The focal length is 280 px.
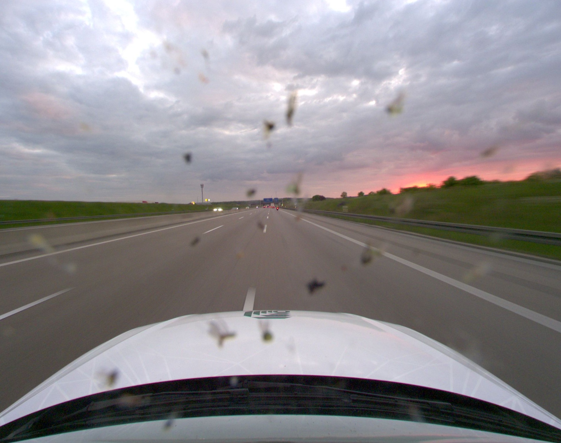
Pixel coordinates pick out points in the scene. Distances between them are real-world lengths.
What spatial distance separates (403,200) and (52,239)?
2335 centimetres

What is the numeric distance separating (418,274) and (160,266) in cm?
605

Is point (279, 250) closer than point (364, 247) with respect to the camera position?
Yes

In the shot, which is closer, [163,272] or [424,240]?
[163,272]

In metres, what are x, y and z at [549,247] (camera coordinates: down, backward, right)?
(0.70, -8.51, 7.55)

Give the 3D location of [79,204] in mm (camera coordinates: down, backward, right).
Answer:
(-2928, -46736, -35176)

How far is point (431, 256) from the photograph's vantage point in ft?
26.1

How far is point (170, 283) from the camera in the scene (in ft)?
18.1

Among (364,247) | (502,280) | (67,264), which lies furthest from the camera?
(364,247)

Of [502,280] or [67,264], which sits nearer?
[502,280]

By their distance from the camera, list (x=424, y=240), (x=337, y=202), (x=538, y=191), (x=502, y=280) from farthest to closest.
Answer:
(x=337, y=202) > (x=538, y=191) > (x=424, y=240) > (x=502, y=280)

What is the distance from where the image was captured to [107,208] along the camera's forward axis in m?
53.3

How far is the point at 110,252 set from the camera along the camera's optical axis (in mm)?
9233

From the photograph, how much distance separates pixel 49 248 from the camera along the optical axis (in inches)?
401

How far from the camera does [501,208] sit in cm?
1268

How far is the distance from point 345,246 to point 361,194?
28.2m

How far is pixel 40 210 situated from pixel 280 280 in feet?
152

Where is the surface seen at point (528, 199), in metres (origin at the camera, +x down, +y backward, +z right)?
(-0.96, -12.73, 10.56)

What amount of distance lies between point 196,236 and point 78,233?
5.28 metres

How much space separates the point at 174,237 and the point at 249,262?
304 inches

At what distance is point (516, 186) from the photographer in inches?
564

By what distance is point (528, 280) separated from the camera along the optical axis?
5.71 meters

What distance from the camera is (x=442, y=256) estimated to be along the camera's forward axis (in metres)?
8.20
